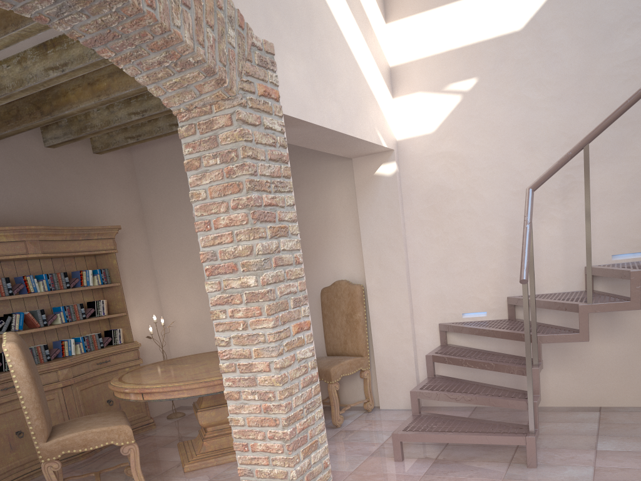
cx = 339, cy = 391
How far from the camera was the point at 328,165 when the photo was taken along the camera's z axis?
5062mm

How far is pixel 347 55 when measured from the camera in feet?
12.8

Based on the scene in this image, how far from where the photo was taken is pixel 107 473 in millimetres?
4504

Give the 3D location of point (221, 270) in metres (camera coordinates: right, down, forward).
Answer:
(-0.63, -0.65, 3.05)

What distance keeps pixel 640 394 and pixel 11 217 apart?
534 centimetres

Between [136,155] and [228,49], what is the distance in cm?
371

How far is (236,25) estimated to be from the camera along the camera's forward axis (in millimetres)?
2757

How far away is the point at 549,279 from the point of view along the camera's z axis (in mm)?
4524

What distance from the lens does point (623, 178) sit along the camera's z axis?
413 centimetres

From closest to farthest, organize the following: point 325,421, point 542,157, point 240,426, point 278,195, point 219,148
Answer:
point 219,148, point 278,195, point 240,426, point 542,157, point 325,421

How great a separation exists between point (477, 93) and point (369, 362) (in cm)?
234

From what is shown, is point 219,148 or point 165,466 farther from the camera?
point 165,466

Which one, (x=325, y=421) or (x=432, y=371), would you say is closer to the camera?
(x=432, y=371)

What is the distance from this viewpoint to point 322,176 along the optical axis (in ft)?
16.8

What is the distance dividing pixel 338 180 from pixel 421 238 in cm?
93

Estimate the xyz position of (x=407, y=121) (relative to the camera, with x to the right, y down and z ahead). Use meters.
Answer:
(0.56, -2.23, 4.68)

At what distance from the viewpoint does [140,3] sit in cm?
219

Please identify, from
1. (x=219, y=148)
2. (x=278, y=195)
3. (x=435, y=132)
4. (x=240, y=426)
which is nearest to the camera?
(x=219, y=148)

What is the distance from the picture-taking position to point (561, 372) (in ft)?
15.3

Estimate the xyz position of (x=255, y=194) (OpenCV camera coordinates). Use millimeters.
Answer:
(-428, -1000, 2871)

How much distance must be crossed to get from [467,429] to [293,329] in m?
1.41

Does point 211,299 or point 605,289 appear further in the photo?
point 605,289

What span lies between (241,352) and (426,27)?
125 inches
